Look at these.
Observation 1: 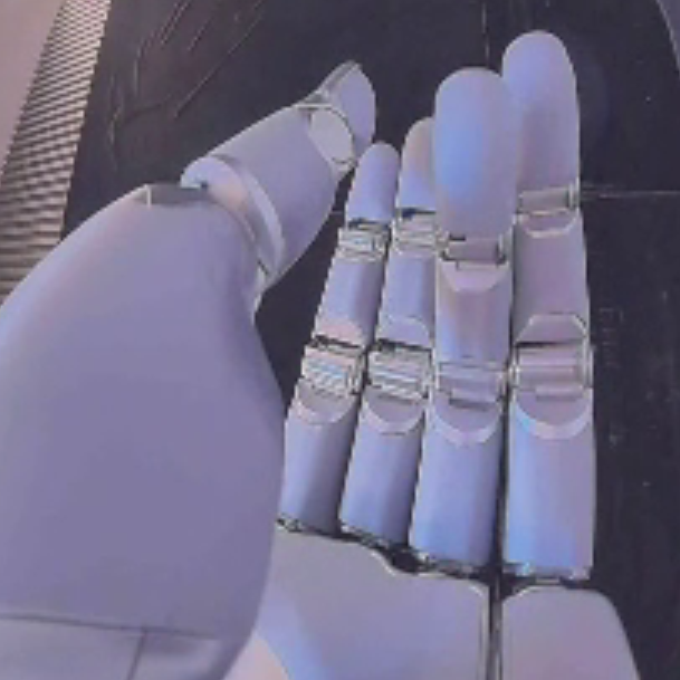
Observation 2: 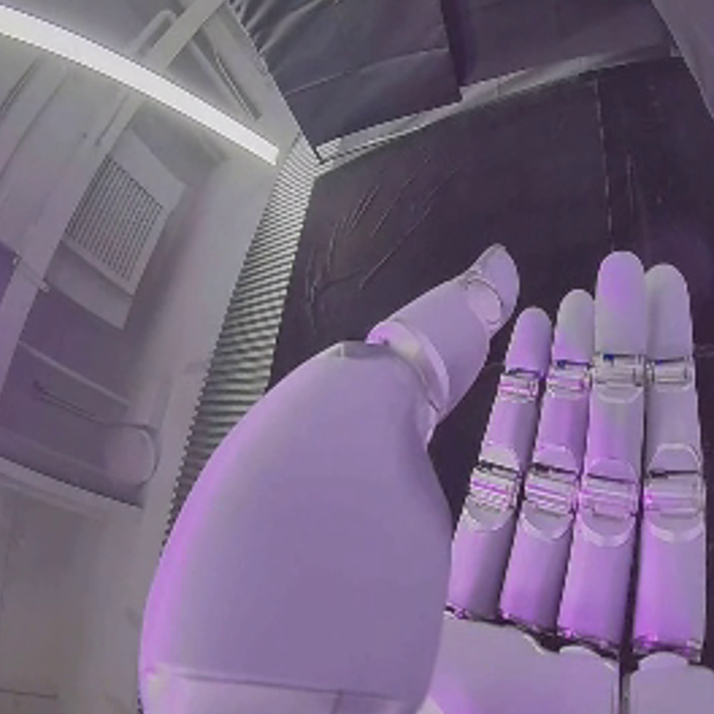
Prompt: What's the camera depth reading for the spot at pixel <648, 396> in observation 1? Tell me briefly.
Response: Looks like 23.6 inches.

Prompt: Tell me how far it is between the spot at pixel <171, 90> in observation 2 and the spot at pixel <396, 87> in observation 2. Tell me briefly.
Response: ~39.8 inches

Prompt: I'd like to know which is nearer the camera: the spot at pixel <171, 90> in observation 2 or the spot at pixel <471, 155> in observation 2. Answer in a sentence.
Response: It looks like the spot at pixel <471, 155> in observation 2 is nearer.

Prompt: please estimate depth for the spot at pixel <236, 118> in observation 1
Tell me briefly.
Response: 35.0 inches or so.

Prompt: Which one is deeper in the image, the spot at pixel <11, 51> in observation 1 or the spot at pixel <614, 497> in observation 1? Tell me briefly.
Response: The spot at pixel <11, 51> in observation 1.

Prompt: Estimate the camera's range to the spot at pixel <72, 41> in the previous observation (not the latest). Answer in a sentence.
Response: I'd estimate 48.3 inches.

